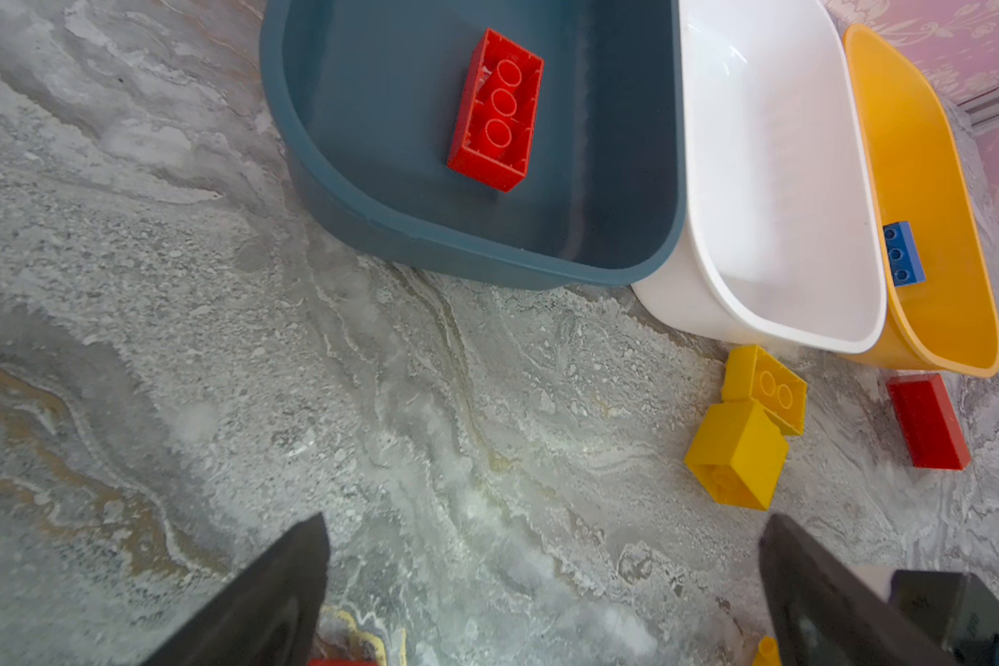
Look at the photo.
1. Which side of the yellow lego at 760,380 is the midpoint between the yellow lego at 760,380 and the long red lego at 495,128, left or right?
Left
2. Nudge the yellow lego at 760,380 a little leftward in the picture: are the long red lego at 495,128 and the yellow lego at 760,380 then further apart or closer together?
Closer together
